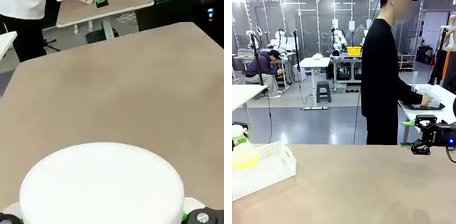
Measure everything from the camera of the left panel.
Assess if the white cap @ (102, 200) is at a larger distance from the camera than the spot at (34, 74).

Nope

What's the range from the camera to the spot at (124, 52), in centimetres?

About 89 cm

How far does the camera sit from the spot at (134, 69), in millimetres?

About 782 mm

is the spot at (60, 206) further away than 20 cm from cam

Nope

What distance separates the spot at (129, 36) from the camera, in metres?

About 1.00 m

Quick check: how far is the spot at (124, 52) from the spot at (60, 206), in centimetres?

About 82 cm

